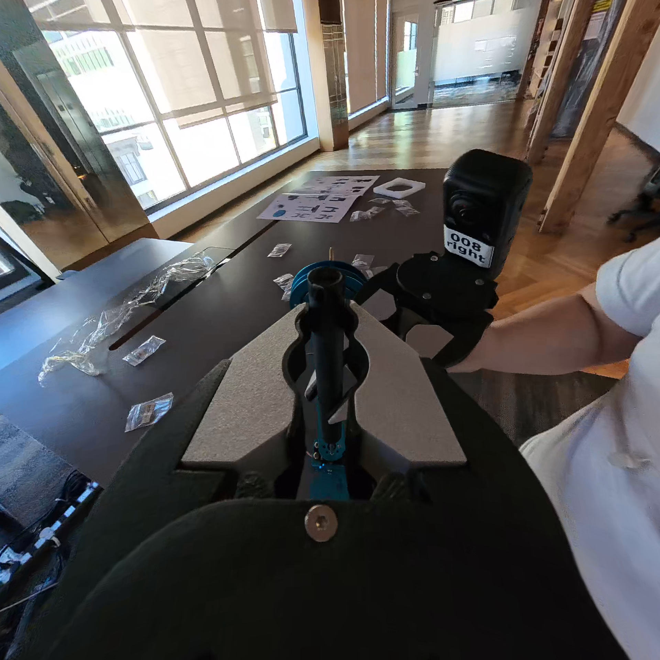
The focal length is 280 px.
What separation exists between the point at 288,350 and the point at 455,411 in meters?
0.06

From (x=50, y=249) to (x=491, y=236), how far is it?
3236 millimetres

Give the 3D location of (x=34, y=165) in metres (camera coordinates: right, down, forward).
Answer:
(-2.231, -1.243, 2.093)

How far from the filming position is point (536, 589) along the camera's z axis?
43 mm

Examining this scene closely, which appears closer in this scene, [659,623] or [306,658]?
[306,658]

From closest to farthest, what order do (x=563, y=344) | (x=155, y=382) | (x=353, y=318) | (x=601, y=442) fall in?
(x=353, y=318)
(x=601, y=442)
(x=563, y=344)
(x=155, y=382)

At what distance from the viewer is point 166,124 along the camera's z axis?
11.562 ft

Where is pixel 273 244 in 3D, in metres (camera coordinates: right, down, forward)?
(-0.147, -0.224, 0.726)

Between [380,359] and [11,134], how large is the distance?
3255mm

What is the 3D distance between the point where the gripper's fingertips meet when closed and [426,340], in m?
0.08

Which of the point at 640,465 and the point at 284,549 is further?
the point at 640,465

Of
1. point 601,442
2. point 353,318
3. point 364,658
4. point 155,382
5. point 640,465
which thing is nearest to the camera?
point 364,658

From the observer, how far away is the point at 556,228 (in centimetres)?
253.4

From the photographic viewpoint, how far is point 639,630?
21.9 cm

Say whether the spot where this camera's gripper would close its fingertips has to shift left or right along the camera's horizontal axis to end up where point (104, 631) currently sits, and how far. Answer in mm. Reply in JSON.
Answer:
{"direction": "left", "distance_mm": 31}

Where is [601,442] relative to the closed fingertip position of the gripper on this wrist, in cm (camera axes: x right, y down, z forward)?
(27.4, 12.8, 12.7)

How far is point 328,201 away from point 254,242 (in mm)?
306

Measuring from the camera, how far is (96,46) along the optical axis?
2757 millimetres

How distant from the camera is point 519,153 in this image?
14.082 ft

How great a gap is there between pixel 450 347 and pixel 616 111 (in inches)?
118.78

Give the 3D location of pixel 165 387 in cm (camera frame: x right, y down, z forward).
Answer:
(-24.7, 8.6, 41.5)

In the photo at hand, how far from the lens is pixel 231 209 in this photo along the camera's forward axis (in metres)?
4.16

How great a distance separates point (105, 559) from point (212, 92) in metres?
5.48

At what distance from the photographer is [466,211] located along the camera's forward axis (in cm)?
17.4

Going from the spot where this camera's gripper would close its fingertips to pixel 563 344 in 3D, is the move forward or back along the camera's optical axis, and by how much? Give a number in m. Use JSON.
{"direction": "forward", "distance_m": 0.163}

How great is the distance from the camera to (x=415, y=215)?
74.8cm

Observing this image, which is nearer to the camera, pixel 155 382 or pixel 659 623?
pixel 659 623
